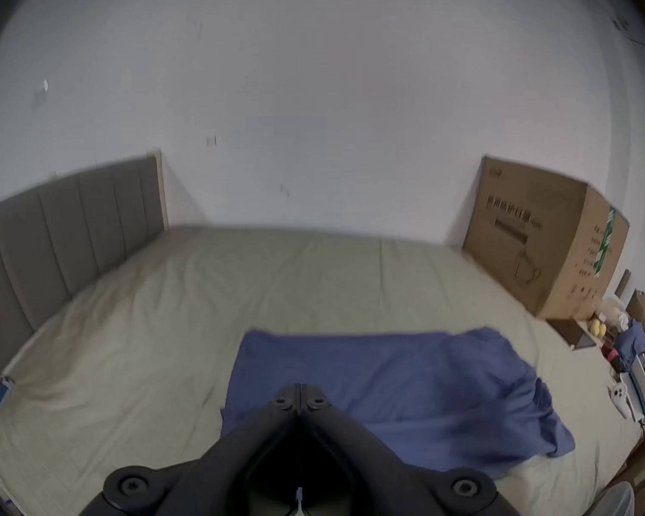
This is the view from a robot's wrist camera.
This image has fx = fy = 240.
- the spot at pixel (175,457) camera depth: 0.206 m.
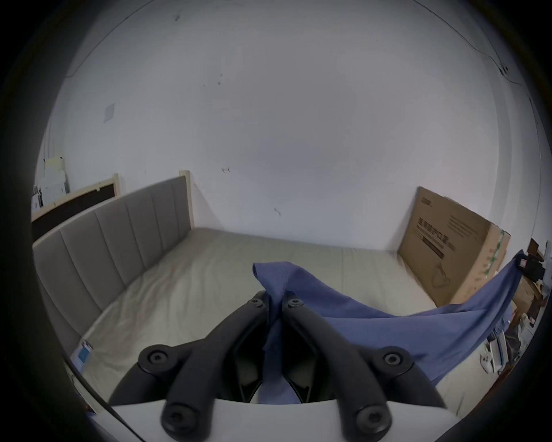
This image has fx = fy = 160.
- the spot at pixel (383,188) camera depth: 0.848 m.
